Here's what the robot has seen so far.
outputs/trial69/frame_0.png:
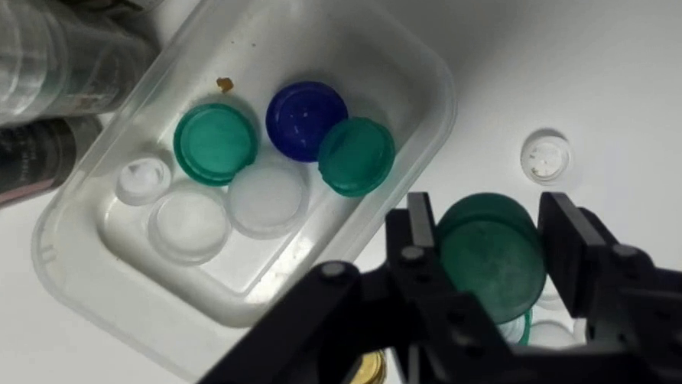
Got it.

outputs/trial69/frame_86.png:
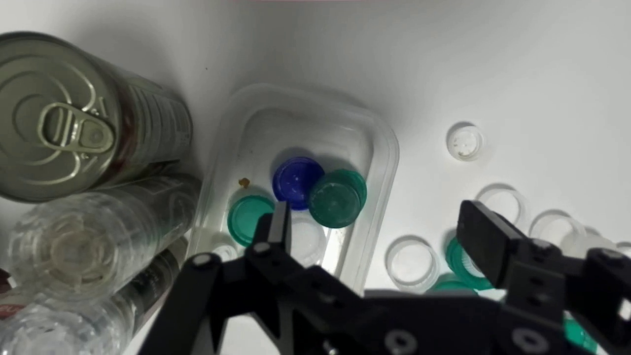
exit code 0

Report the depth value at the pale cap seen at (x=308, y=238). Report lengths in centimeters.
about 26.3cm

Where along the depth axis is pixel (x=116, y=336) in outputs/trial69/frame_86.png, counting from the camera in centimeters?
about 15.1cm

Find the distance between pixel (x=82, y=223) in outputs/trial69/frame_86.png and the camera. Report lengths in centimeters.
about 13.2cm

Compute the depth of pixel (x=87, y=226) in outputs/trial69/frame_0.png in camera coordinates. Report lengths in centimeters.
about 27.9cm

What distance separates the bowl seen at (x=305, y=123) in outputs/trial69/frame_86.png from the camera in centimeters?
about 26.0cm

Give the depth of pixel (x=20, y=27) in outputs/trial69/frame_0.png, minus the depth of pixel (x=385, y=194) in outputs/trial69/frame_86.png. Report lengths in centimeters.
-11.7cm

